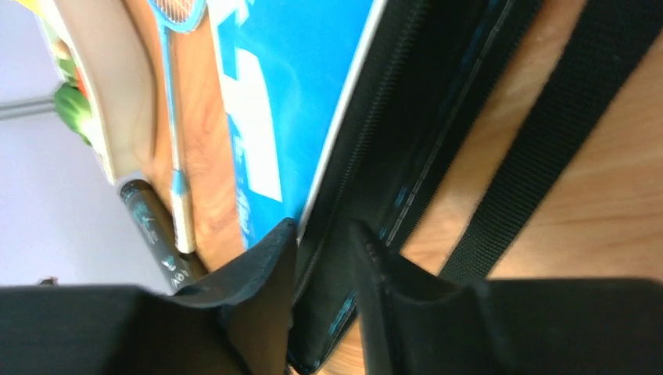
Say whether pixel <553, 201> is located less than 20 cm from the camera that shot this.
yes
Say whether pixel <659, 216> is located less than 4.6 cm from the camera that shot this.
no
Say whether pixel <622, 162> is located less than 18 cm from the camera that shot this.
yes
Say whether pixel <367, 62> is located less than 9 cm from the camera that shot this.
no
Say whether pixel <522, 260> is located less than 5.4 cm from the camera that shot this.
no
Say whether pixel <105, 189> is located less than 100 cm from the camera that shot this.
yes
